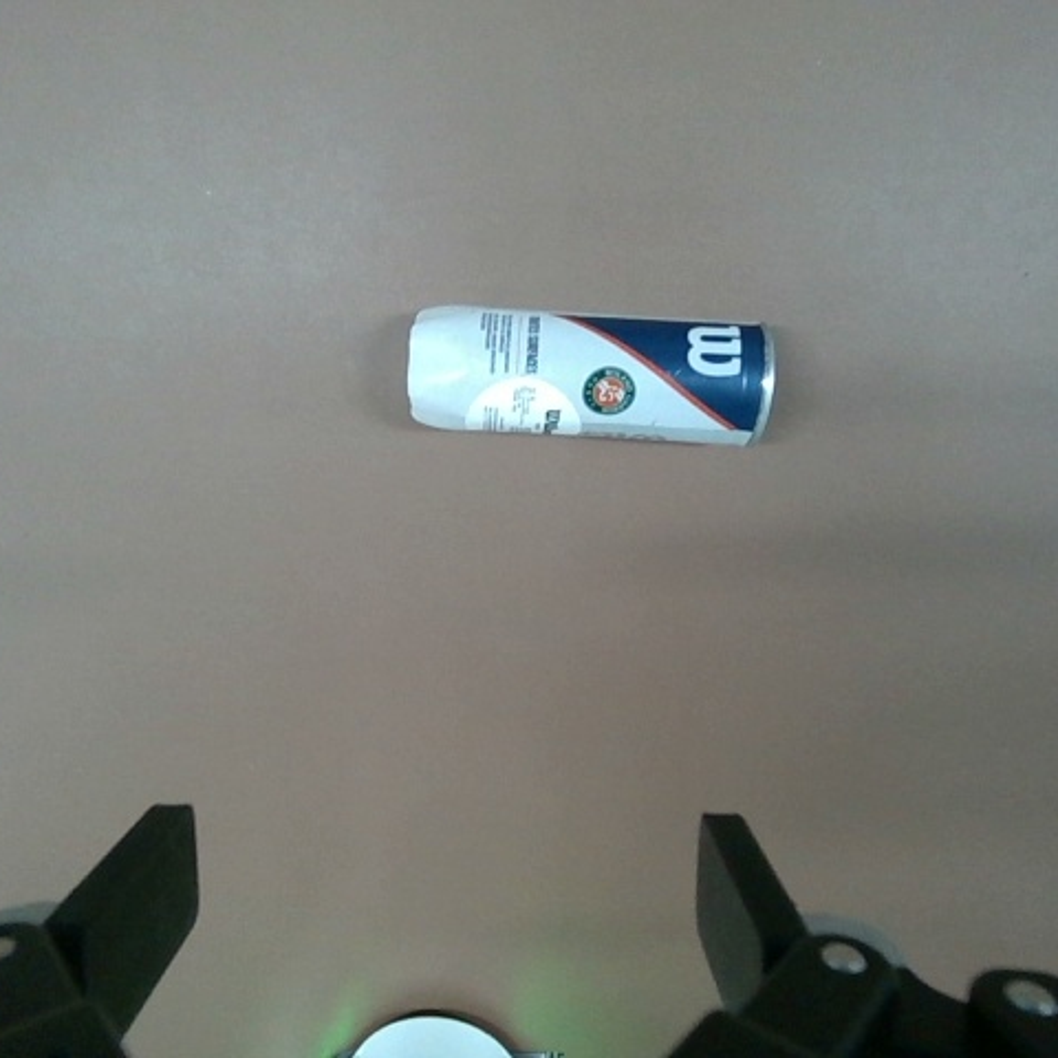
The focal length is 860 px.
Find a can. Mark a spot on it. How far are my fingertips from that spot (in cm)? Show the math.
Where the fingertips would meet: pixel (449, 861), depth ≈ 16.4 cm
Can: pixel (488, 369), depth ≈ 49.5 cm
Forward = object depth - fingertip depth = 49.5 - 16.4 = 33.1 cm
Right of the fingertips ≈ 0.2 cm
Down from the fingertips ≈ -16.0 cm
Distance = √(forward² + right² + down²) = √(33.1² + 0.2² + (-16.0)²) = 36.8 cm
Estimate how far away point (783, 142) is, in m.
0.523
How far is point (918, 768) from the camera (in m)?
0.634
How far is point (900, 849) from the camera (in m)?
0.653
